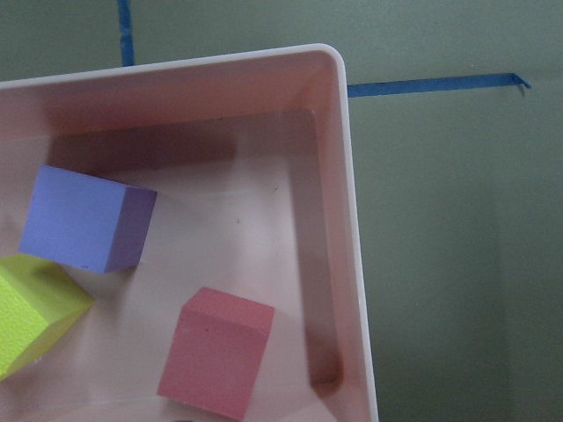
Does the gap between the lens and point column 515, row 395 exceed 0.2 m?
Yes.
